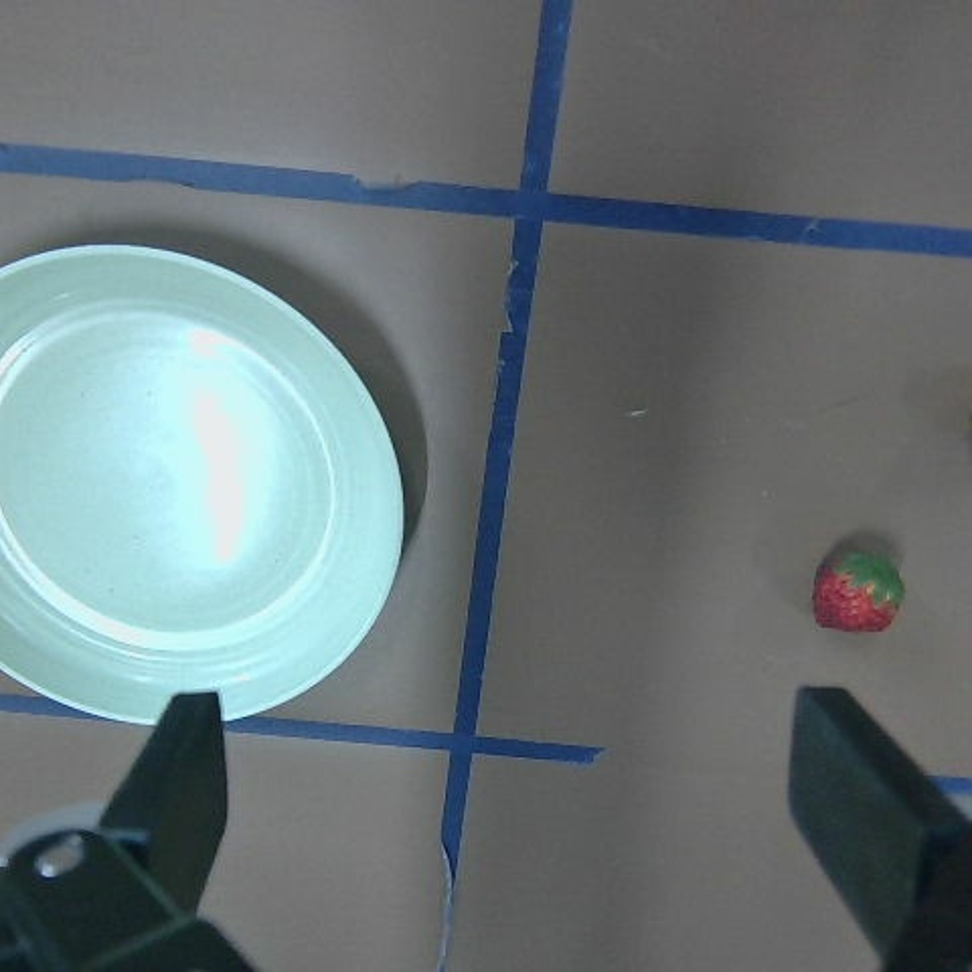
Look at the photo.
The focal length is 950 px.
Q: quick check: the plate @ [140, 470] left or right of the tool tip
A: left
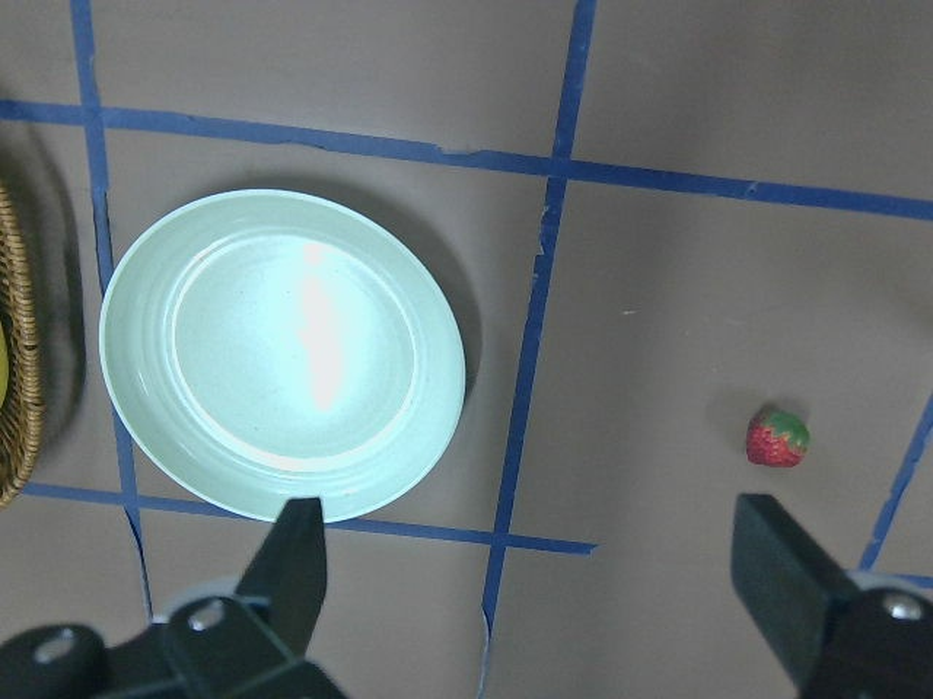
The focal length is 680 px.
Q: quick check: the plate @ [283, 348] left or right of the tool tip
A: left
